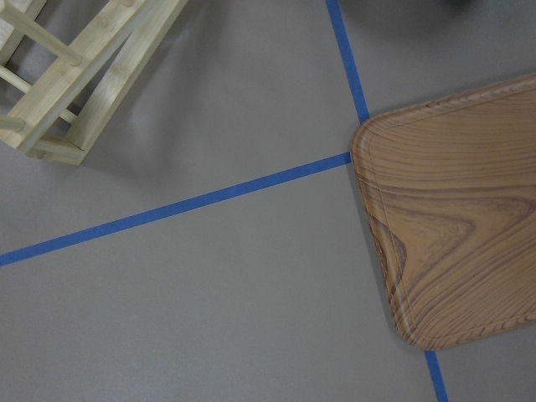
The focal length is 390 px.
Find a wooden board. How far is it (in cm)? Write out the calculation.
Position in the image: (445, 167)
Edge pixels: (440, 100), (499, 332)
Apparent span = sqrt((499 - 440)^2 + (332 - 100)^2) = 239 px
Real span: about 21.2 cm
Distance = focal length * real span / apparent span = 390 * 21.2 / 239 = 34.6 cm
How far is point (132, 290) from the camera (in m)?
0.352
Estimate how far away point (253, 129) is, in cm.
34.8
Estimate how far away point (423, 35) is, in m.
0.346
